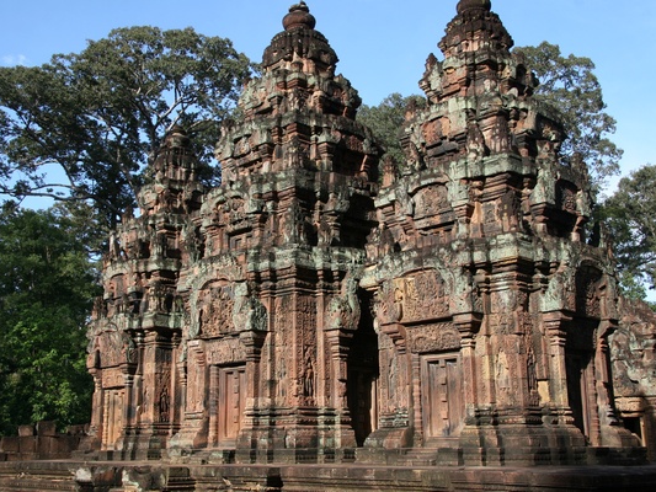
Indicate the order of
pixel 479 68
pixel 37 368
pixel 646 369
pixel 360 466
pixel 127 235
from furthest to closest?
pixel 37 368 > pixel 127 235 > pixel 646 369 > pixel 479 68 > pixel 360 466

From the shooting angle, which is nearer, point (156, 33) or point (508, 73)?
point (508, 73)

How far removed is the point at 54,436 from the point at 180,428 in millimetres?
7127

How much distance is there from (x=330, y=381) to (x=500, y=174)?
517 centimetres

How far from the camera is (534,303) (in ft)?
40.4

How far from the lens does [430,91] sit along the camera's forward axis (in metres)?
15.2

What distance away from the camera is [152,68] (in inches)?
1193

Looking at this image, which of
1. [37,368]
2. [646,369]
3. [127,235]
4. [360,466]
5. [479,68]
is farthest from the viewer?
[37,368]

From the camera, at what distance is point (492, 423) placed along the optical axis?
38.5 ft

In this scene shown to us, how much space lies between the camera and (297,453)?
46.8 ft

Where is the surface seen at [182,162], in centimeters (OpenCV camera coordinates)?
(-398, -228, 2197)

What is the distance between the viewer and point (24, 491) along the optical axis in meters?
16.5

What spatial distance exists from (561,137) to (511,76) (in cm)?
145

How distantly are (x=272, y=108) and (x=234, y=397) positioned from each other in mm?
6530

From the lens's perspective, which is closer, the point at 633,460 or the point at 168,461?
the point at 633,460

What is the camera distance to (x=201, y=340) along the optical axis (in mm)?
16436

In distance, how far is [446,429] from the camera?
41.3 ft

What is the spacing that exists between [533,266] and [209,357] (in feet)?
23.4

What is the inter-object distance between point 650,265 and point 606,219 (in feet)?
13.6

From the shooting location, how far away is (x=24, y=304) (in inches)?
1153

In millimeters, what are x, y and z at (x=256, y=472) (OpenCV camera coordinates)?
(-1064, 3384, 11946)

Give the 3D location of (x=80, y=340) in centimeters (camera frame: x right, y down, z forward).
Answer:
(-894, 340, 2892)

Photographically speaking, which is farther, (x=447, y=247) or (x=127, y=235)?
(x=127, y=235)
